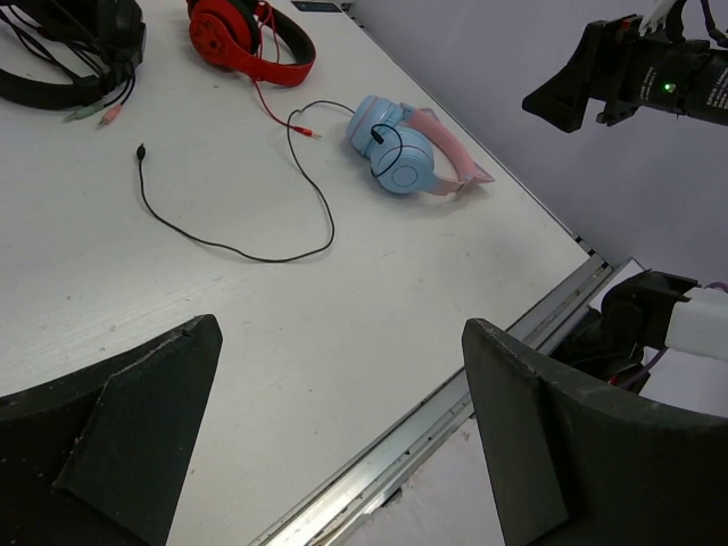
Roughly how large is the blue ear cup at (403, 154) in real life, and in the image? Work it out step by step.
Physical size: about 8.1 cm
Edges: (403, 127), (403, 192)
Size in pixels = 192 - 127 = 65 px
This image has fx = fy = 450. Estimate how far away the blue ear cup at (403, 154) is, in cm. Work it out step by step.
Depth = focal length * physical size / size in pixels = 450 * 8.1 / 65 = 56.1 cm
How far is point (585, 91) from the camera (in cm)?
43.3
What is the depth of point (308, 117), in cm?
63.6
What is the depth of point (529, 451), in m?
0.093
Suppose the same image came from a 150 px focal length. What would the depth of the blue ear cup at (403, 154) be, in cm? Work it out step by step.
Depth = focal length * physical size / size in pixels = 150 * 8.1 / 65 = 18.7 cm
